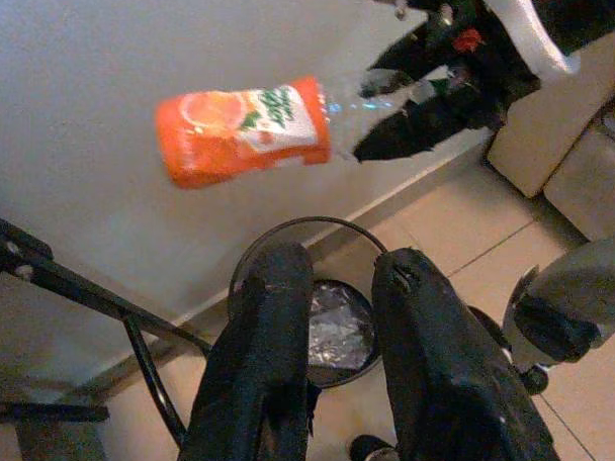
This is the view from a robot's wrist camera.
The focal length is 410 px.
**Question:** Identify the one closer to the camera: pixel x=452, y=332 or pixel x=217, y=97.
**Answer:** pixel x=452, y=332

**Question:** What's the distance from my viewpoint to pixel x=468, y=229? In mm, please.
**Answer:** 894 millimetres

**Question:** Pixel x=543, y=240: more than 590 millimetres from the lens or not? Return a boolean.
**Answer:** true

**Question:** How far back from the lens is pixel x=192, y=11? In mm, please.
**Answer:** 365 millimetres

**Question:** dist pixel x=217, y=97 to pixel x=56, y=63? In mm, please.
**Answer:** 193 millimetres

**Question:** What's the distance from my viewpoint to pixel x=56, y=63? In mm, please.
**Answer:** 336 millimetres

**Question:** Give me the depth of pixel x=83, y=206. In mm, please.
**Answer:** 460 millimetres

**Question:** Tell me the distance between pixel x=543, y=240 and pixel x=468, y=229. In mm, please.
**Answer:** 155 millimetres

